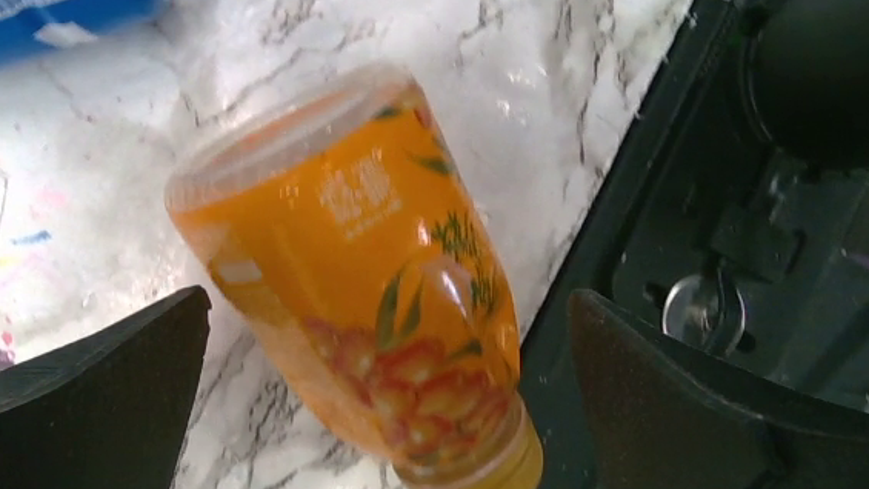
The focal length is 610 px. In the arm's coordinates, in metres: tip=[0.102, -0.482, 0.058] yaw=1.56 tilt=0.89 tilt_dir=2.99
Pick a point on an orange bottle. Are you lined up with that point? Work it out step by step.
Orange bottle: at (328, 219)
Spot straight below the gripper: (386, 303)
Offset right in the picture ≈ -0.015 m
Offset up in the picture ≈ 0.021 m
Picture right, in the arm's axes = (cos(yaw), sin(yaw)) = (cos(1.56), sin(1.56)) = (0.011, 1.000)
Picture up, in the arm's axes = (-sin(yaw), cos(yaw)) = (-1.000, 0.011)
Move = offset right * picture right + offset up * picture up = -0.015 * (0.011, 1.000) + 0.021 * (-1.000, 0.011) = (-0.021, -0.015) m
Goal = tip + move = (0.102, -0.482) + (-0.021, -0.015) = (0.081, -0.497) m
Distance to move = sqrt((-0.021)^2 + (-0.015)^2) = 0.026 m
Lined up (within 0.02 m)? 0.026 >= 0.02, so no
